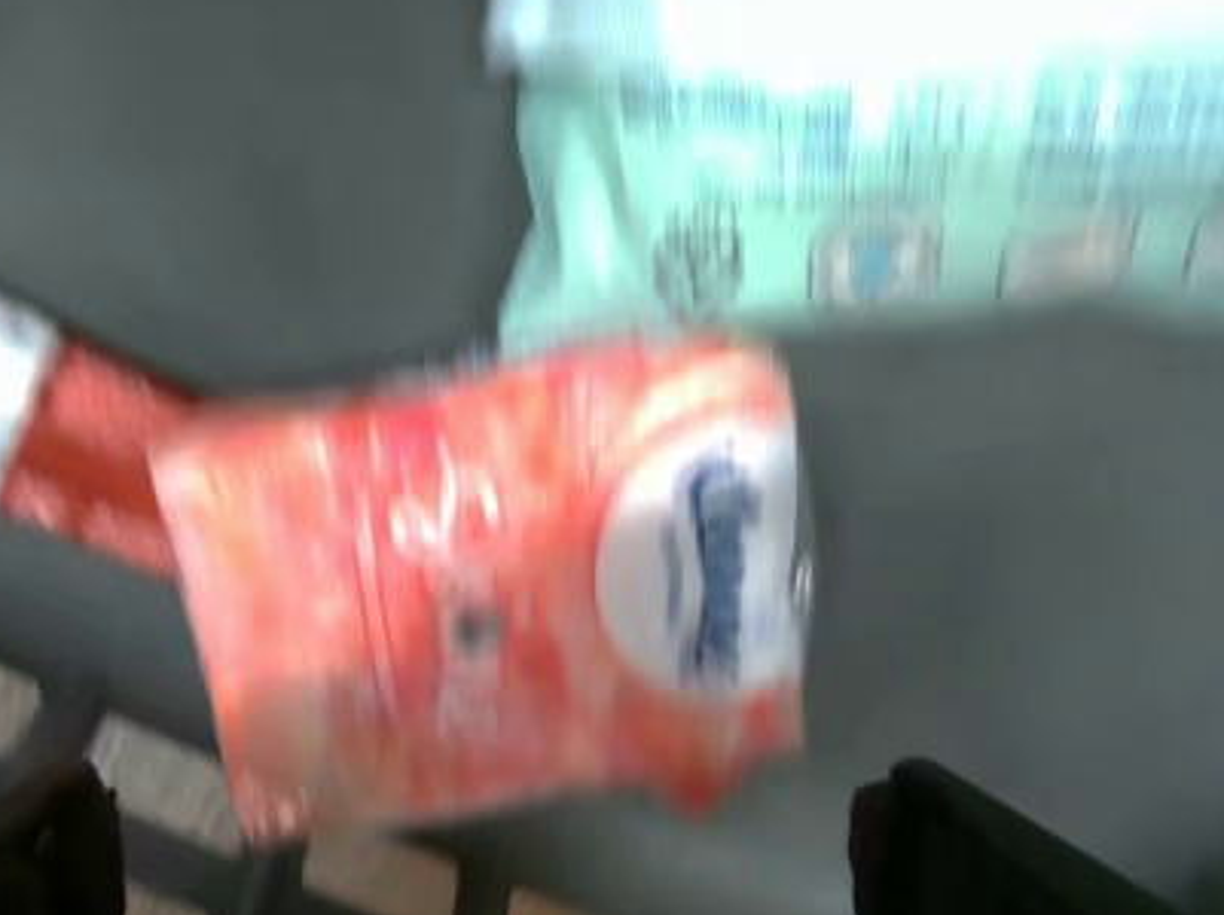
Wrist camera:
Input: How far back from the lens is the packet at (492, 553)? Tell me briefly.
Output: The range from the camera to the packet at (492, 553) is 11.4 centimetres.
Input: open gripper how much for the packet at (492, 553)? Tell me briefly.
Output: The real-world width of the packet at (492, 553) is close to 7.3 centimetres.
